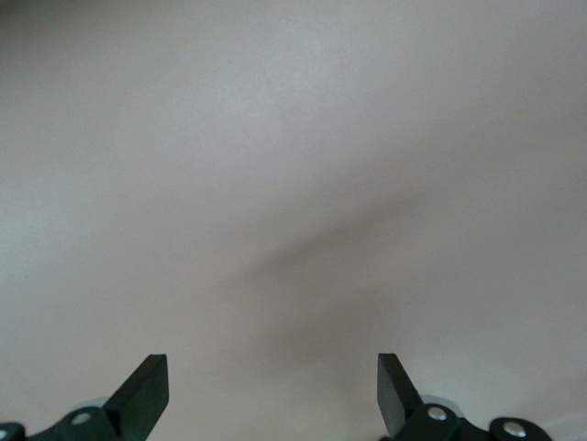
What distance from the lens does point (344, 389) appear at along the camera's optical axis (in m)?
0.634

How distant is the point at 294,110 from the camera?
20.34 inches

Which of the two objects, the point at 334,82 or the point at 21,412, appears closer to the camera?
the point at 334,82

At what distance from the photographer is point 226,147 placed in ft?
1.746

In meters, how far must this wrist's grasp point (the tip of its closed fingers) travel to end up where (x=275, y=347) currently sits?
0.478

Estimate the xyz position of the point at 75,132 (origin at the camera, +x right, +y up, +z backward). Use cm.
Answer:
(-33.3, 13.8, -53.2)

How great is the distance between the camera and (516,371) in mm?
616

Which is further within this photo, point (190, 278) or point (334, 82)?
point (190, 278)

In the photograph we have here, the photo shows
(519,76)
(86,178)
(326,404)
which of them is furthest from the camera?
(326,404)

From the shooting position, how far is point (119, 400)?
11.8 cm

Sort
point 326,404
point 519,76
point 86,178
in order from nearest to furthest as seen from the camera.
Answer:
point 519,76 → point 86,178 → point 326,404

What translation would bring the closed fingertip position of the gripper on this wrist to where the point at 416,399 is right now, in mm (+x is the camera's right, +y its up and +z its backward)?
(49, 6, 50)

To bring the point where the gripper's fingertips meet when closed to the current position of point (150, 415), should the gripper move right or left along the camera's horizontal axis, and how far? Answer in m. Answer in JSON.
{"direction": "left", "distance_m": 0.047}

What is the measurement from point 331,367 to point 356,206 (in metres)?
0.290

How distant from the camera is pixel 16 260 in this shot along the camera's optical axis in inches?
23.14

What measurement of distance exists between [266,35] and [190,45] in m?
0.109

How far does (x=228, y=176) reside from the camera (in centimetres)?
54.4

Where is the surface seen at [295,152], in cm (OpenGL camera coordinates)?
(-0.1, 10.8, -53.2)

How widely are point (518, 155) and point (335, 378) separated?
471 millimetres

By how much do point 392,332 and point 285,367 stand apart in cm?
19.6

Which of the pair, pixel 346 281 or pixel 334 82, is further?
pixel 346 281

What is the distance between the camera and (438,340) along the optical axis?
1.986ft

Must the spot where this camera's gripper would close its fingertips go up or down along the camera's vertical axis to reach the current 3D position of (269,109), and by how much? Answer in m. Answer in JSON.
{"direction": "up", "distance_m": 0.229}

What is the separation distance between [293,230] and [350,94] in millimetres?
219

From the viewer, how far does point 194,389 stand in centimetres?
64.4

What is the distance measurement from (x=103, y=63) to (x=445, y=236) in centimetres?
57.3

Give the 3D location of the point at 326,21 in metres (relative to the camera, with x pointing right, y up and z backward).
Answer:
(0.042, 0.279, -0.485)
